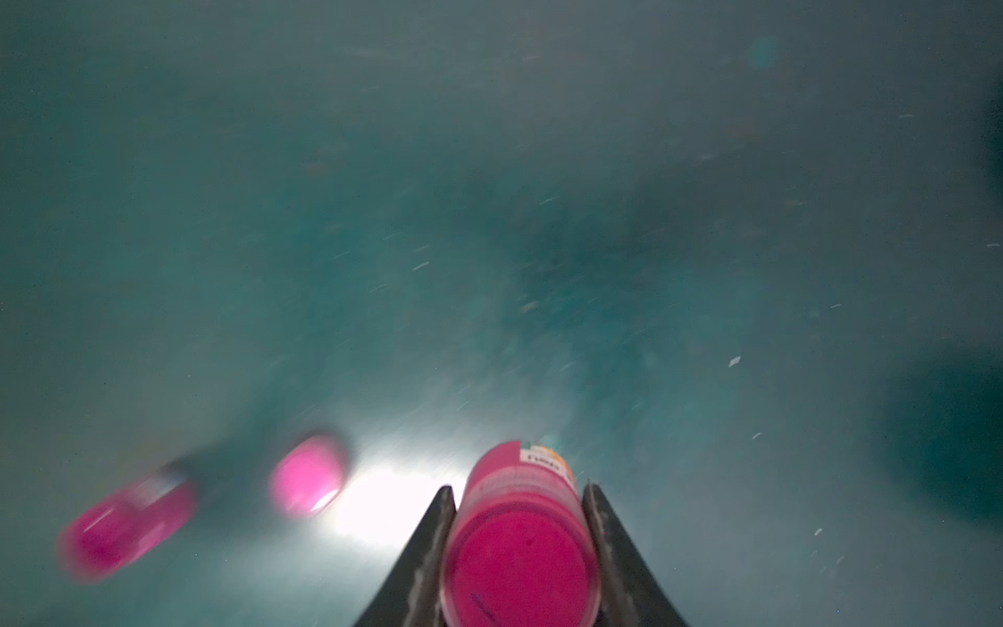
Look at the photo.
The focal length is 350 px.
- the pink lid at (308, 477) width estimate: 3.3 cm
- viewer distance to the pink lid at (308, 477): 18.6 cm
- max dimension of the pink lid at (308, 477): 5.1 cm
